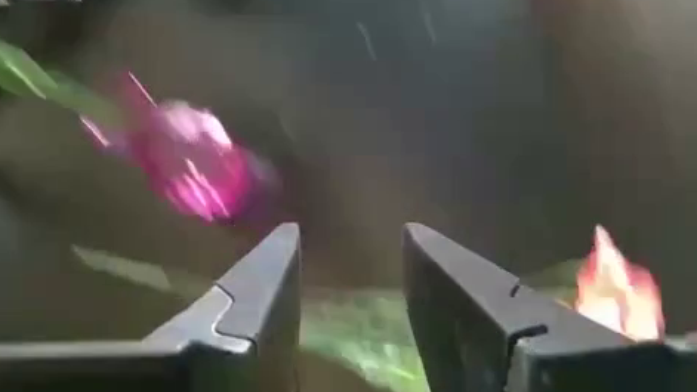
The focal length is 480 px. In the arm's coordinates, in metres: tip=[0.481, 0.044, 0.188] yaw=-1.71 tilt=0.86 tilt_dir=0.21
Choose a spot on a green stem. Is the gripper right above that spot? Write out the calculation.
Green stem: at (360, 330)
Spot straight below the gripper: (456, 325)
Gap right in the picture: about -0.054 m
Gap up in the picture: about -0.001 m
Picture right, in the arm's axes = (cos(yaw), sin(yaw)) = (cos(-1.71), sin(-1.71)) = (-0.139, -0.990)
Picture up, in the arm's axes = (-sin(yaw), cos(yaw)) = (0.990, -0.139)
Move = gap right * picture right + gap up * picture up = -0.054 * (-0.139, -0.990) + (-0.001) * (0.990, -0.139) = (0.007, 0.054) m
Target = tip + move = (0.481, 0.044) + (0.007, 0.054) = (0.488, 0.098) m
Length of the move = sqrt(0.007^2 + 0.054^2) = 0.054 m
Lined up (within 0.02 m)? 0.054 >= 0.02, so no
